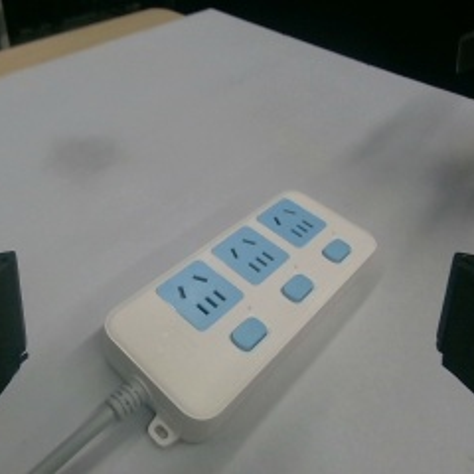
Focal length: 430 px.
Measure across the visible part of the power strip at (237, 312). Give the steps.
Actual size ≈ 7.1 cm
Endpoints: (186, 259), (279, 356)
Size in the image = √((279 − 186)² + (356 − 259)²) = 134 px
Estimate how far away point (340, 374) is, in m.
0.229
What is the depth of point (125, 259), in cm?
27.2
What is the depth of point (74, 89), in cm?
41.8
